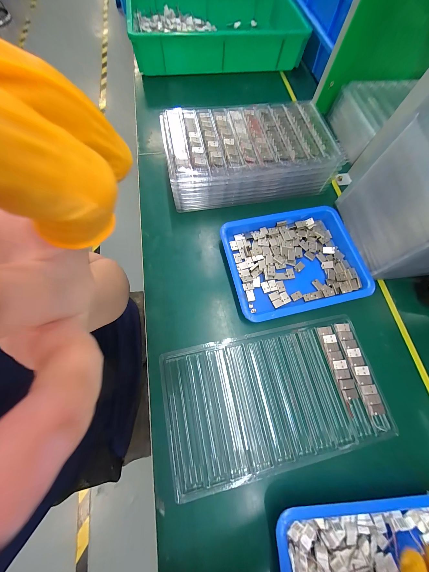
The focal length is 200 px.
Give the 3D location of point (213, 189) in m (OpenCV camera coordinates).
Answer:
(-0.002, -0.162, 0.332)

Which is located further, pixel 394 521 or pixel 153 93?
pixel 153 93

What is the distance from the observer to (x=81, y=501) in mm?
801

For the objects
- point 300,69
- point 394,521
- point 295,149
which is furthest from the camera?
point 300,69

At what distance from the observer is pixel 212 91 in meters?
0.56

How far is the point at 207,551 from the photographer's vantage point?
0.760ft

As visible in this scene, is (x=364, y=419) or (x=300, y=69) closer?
(x=364, y=419)

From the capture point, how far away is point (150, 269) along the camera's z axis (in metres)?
0.33

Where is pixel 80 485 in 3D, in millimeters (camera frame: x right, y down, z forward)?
(-255, 379, 375)

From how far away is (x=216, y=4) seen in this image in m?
0.49

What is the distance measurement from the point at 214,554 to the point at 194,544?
2.9cm

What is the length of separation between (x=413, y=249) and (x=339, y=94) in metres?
0.40

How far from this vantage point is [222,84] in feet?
1.84

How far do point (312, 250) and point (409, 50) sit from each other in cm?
44.9

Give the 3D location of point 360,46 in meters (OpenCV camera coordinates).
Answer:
(0.280, -0.458, 0.378)

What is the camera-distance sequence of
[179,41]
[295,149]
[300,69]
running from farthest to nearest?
[300,69]
[179,41]
[295,149]

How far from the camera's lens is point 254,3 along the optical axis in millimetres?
490

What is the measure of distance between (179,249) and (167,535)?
363mm

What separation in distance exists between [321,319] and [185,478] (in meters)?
0.28

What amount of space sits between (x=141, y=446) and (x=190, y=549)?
21.2 cm

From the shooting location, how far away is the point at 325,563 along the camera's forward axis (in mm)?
208

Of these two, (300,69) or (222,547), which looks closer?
(222,547)

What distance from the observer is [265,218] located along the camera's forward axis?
338 millimetres
